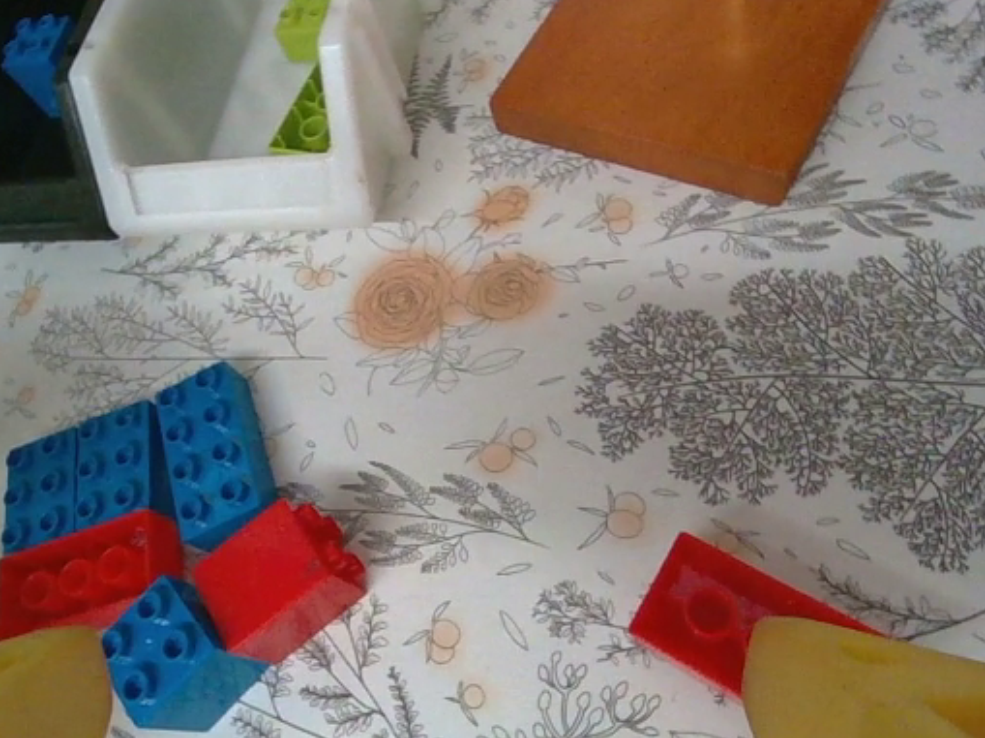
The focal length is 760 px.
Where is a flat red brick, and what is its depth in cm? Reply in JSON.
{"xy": [732, 616], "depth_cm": 19.5}
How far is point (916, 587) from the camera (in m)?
0.205
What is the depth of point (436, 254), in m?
0.305
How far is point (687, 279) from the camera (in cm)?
26.6
